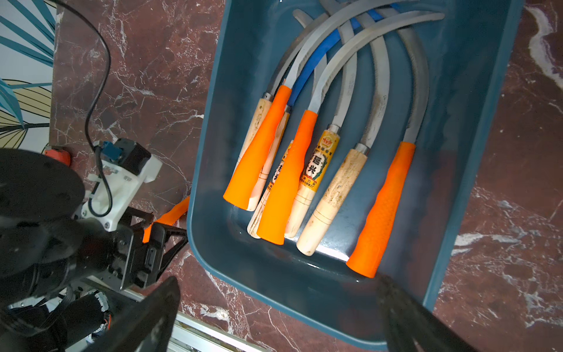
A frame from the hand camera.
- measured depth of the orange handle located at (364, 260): 22 centimeters
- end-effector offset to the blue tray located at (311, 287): 4 centimeters right; 12 centimeters down; 9 centimeters forward
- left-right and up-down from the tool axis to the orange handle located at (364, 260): 10 centimeters right; 9 centimeters down
